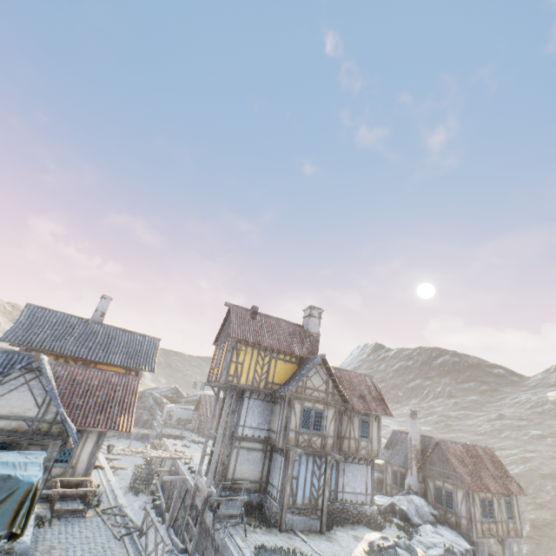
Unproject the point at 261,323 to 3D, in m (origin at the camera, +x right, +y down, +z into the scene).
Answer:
(-1.29, 3.66, 22.30)

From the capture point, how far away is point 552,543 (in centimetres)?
3525

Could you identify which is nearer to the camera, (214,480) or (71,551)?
(71,551)

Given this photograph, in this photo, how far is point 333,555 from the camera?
13.9m

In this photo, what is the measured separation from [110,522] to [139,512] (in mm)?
12426

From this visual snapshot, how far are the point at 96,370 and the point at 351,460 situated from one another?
18776mm

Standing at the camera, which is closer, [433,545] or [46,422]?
[46,422]

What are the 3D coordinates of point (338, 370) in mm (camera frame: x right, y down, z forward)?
(5141, 7878, 23672)

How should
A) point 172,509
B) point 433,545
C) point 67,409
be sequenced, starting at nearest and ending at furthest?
point 67,409, point 433,545, point 172,509

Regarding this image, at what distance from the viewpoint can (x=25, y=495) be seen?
7855 mm

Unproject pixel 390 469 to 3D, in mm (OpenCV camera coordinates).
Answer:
(11483, 19552, 28375)

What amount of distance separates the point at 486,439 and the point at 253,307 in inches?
2966

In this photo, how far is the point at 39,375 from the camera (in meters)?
11.5

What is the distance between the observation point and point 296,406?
720 inches

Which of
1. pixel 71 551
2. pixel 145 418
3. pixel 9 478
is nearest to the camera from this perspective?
pixel 9 478

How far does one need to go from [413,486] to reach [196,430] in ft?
108

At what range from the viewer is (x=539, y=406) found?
7662 cm

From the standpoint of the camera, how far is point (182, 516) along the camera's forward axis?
64.2 ft

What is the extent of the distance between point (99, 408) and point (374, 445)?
18.9 meters

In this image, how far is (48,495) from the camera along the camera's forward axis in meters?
13.8

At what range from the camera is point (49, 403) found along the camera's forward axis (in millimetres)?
11461

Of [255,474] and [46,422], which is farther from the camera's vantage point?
[255,474]

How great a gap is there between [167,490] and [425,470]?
23.2 meters
